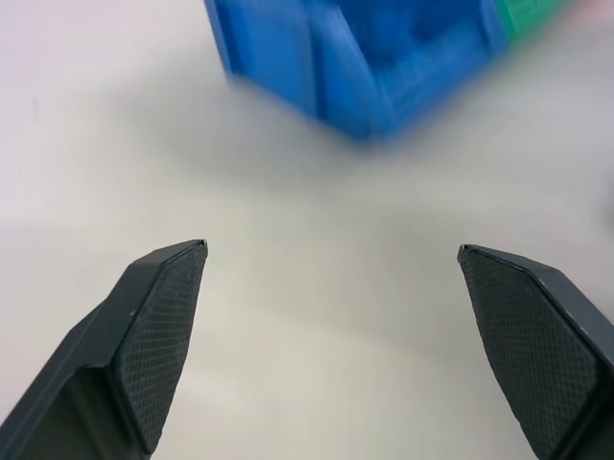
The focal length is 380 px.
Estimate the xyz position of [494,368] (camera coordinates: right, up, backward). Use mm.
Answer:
(42, -31, -84)

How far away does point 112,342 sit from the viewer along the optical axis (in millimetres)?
59

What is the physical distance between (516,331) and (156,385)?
7.0 cm

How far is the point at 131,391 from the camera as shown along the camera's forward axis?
0.197ft

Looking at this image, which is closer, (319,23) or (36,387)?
(36,387)

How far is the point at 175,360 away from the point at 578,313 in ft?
0.249

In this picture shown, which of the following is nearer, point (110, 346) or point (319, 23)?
point (110, 346)

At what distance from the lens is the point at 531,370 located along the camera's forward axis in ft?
0.232

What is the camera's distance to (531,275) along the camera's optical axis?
0.241ft

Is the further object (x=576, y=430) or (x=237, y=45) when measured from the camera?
(x=237, y=45)

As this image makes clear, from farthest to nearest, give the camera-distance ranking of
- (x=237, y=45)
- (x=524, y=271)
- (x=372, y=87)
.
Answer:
1. (x=237, y=45)
2. (x=372, y=87)
3. (x=524, y=271)

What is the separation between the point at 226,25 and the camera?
0.873 ft

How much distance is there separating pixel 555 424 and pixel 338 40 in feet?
0.603

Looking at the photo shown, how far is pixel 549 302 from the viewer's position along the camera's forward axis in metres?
0.068

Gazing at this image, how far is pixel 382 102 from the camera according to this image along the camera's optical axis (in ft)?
0.644

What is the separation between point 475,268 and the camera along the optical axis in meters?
0.094

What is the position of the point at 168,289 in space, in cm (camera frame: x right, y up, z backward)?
(-2.7, -1.2, -7.5)

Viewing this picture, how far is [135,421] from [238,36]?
0.270m

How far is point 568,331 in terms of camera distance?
0.205ft

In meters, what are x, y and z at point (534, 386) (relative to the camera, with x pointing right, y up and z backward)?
(0.042, -0.029, -0.070)

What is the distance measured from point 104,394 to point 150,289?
0.018m

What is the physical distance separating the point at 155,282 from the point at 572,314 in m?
0.074

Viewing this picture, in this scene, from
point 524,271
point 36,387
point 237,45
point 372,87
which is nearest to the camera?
point 36,387
